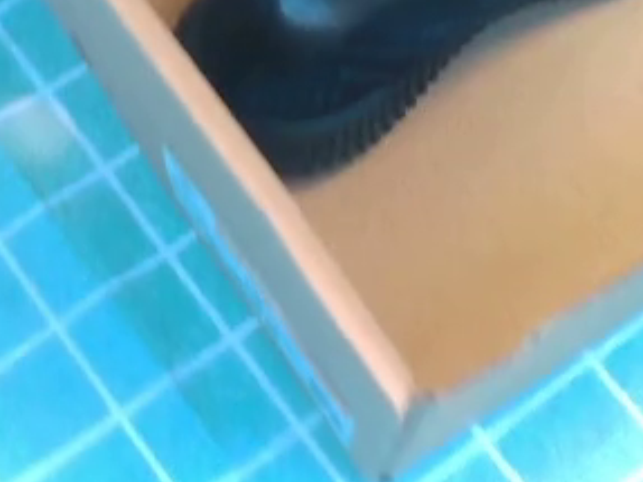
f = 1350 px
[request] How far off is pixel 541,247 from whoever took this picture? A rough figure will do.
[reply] about 49 centimetres
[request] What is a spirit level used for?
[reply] It is used to check whether a surface is perfectly horizontal or vertical.
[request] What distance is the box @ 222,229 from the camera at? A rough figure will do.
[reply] about 44 centimetres
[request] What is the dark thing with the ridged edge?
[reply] Probably a black shoe
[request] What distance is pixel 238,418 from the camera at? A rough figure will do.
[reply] about 47 centimetres
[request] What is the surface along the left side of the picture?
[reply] It is a bright blue tiled surface with pale grid lines.
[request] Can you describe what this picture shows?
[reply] An open box with a tan inside and greyish outer walls rests on a blue tiled surface. A dark object with a ridged edge, which looks like a shoe, lies inside it near the top. The picture is rather blurry and shows only one corner of the box.
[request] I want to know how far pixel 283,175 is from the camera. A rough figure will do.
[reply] about 50 centimetres
